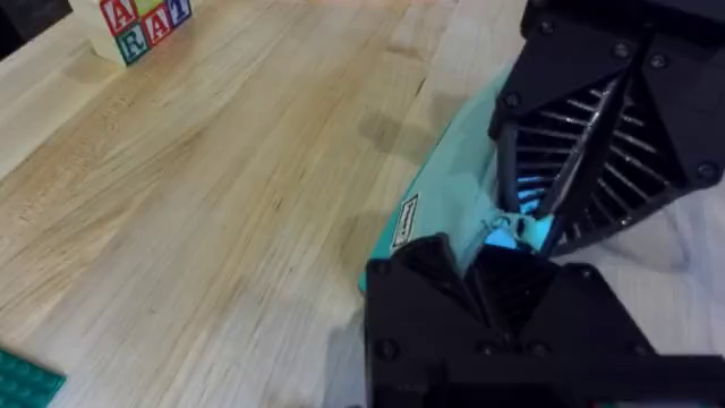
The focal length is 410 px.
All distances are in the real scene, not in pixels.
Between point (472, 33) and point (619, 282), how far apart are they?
0.28 metres

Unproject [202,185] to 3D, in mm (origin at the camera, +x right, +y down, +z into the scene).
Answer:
(-111, -16, 291)

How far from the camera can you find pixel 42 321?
0.760 feet

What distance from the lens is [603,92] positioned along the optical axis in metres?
0.17

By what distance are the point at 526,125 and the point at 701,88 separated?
62 millimetres

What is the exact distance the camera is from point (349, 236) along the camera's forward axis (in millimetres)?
282

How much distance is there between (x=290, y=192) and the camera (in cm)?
29.6

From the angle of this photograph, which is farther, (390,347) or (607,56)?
(607,56)

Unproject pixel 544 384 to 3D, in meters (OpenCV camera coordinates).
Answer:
(0.042, 0.040, 0.095)

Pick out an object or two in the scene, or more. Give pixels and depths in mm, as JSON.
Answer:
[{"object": "bag", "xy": [436, 198], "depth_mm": 210}]

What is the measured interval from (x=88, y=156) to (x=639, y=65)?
331mm

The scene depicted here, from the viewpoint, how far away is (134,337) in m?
0.23

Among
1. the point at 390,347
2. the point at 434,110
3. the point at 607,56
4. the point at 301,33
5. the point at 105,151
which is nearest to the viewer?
the point at 390,347

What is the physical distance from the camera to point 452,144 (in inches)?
8.50

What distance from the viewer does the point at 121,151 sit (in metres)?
0.30

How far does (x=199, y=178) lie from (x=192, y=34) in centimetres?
16.5

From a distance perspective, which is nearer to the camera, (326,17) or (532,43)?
(532,43)

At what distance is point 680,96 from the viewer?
0.16 m
